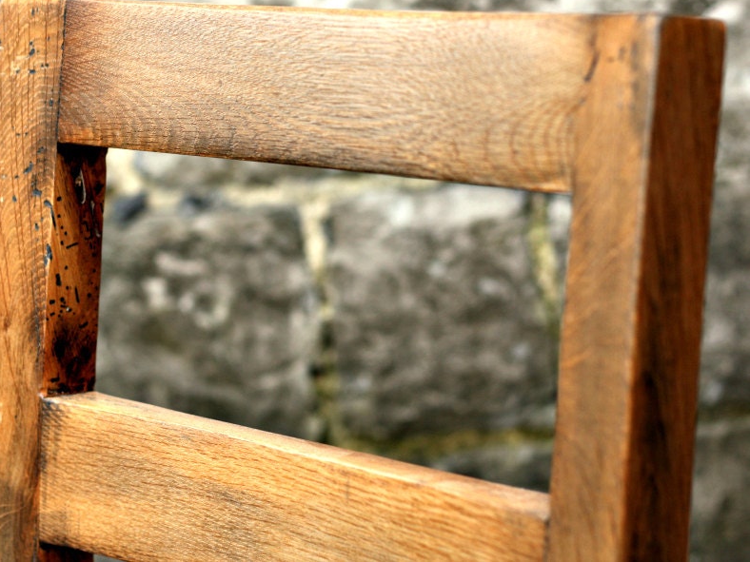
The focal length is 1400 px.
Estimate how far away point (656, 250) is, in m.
0.705
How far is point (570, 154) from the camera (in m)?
0.725
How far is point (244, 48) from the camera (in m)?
0.822
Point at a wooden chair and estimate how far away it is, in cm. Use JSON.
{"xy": [353, 122], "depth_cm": 78.2}
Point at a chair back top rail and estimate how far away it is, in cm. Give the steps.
Location: (335, 89)
Endpoints: (64, 70), (582, 99)
Size in pixels = √((582 − 64)² + (99 − 70)²) = 519 px
Actual size ≈ 29.2 cm
Distance = focal length × actual size ÷ size in pixels = 1400 × 29.2 ÷ 519 = 78.8 cm
